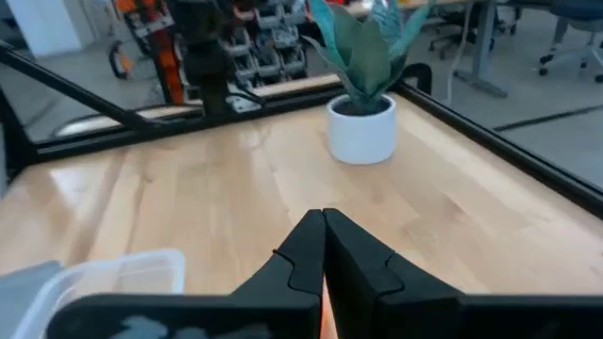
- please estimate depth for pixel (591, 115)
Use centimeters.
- 223 centimeters
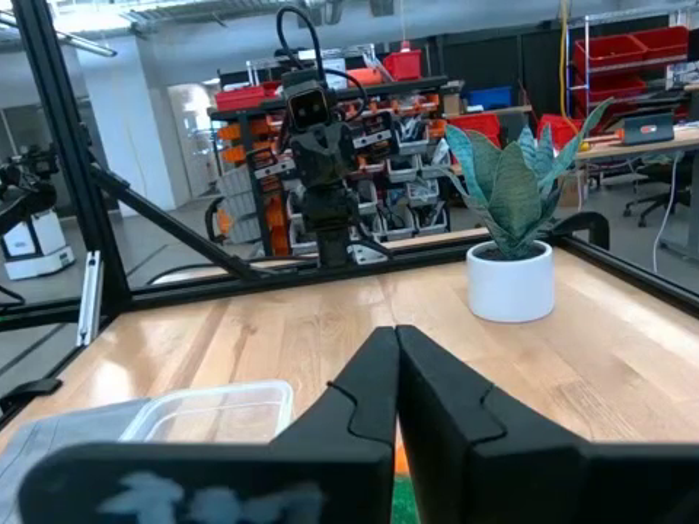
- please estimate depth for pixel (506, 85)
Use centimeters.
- 362 centimeters
